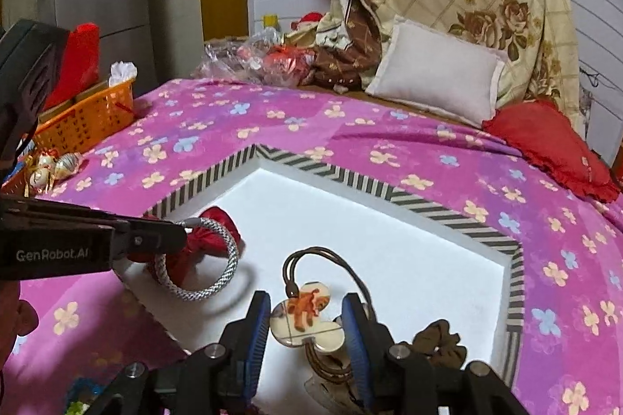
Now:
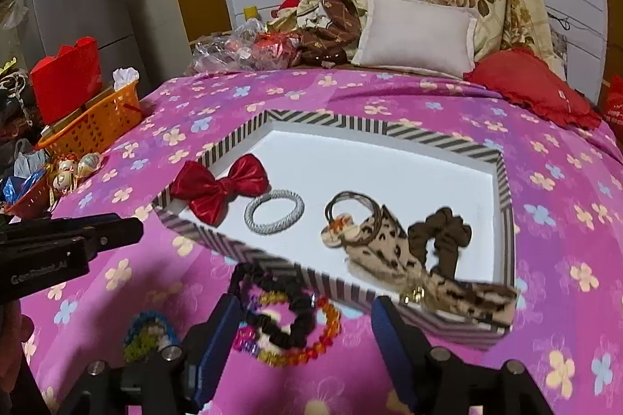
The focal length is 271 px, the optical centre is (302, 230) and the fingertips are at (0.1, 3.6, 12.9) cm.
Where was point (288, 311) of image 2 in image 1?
out of view
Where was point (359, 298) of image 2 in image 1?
out of view
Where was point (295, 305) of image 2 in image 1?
out of view
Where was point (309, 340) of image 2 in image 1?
out of view
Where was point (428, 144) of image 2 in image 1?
[437, 220]
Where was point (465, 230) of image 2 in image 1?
[458, 354]
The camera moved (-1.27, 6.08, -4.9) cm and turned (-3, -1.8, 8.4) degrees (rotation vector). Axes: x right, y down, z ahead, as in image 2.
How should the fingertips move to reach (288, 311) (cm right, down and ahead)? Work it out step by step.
Match in image 1: out of view, so can't triangulate
Estimated depth ≈ 19.0 cm
Right of the camera ≈ -1.0 cm
Down from the camera ≈ 5.9 cm
From the fingertips = (right, down, depth) - fingertips = (-1.0, 5.9, 19.0) - (0.1, 3.6, 12.9) = (-1.1, 2.3, 6.1) cm
Would the fingertips close on that exact spot? no
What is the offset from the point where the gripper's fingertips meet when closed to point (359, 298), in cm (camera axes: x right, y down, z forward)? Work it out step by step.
Match in image 1: out of view, so can't triangulate
Estimated depth ≈ 16.5 cm
Right of the camera ≈ 3.6 cm
Down from the camera ≈ 4.3 cm
From the fingertips = (right, down, depth) - fingertips = (3.6, 4.3, 16.5) - (0.1, 3.6, 12.9) = (3.5, 0.7, 3.6) cm
Would the fingertips close on that exact spot? no
